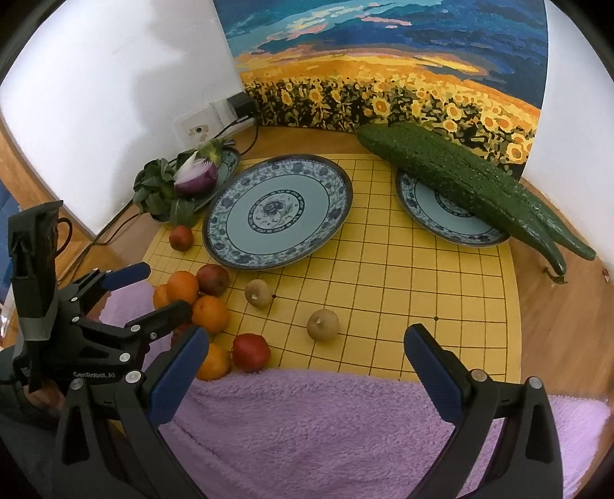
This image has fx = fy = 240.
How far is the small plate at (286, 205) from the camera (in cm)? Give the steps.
Physical size ~ 17.4 cm
Opposite edges: (207, 249), (347, 174)
Apparent size = sqrt((347 - 207)**2 + (249 - 174)**2) = 159 px
Distance = focal length * physical size / apparent size = 240 * 17.4 / 159 = 26.3 cm
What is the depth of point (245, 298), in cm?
21.7
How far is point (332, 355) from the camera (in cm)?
17.1
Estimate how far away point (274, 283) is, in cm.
21.9
